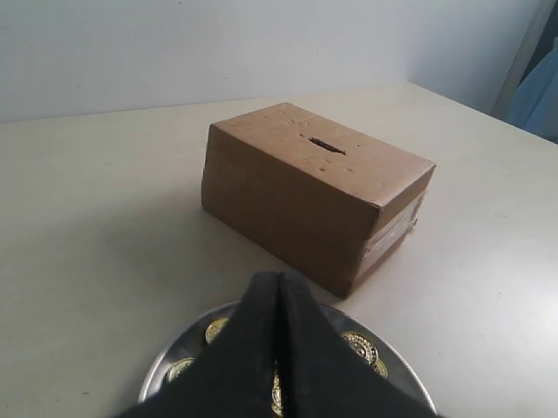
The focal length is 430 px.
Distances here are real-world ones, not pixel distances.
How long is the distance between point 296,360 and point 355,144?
1.285 ft

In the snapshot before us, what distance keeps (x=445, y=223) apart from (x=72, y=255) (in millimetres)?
424

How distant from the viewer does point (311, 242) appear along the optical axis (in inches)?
15.78

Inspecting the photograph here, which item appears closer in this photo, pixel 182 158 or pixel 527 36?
pixel 182 158

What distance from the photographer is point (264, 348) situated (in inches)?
3.11

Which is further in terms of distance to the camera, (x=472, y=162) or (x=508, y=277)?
(x=472, y=162)

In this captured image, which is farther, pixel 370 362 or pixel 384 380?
pixel 370 362

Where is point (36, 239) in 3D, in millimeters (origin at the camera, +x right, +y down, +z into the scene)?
(-228, 46, 409)

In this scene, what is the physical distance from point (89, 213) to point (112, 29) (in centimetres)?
30.5

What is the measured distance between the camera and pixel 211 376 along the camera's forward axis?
0.069 metres

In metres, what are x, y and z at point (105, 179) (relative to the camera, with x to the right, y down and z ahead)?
(-0.206, -0.012, 0.514)

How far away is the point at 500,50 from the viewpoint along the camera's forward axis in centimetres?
129.9

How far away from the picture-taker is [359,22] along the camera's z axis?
0.896 metres

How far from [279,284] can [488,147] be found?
2.589 ft

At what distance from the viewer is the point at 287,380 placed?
88 mm

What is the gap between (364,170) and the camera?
1.312 feet

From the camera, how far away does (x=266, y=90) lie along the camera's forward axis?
84.9cm
